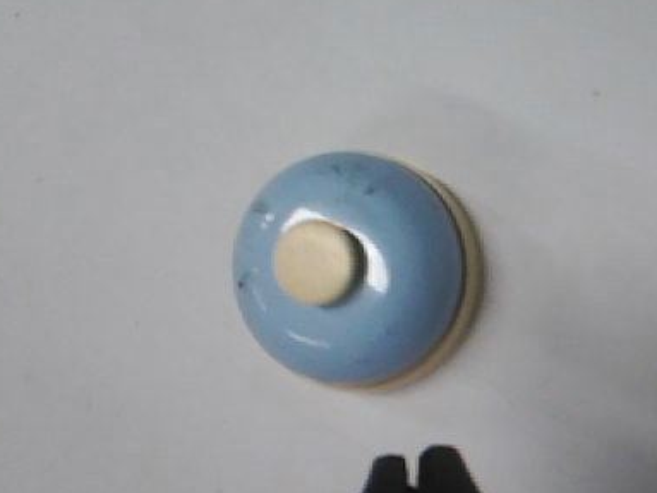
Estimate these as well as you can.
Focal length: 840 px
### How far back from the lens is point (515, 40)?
Close to 23.4 cm.

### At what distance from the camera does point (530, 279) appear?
It's roughly 22.5 cm from the lens.

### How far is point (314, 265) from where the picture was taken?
About 19.8 cm from the camera.

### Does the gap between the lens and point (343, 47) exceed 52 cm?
Nope

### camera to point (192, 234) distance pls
Estimated at 25.6 cm.

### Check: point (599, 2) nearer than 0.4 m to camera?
Yep

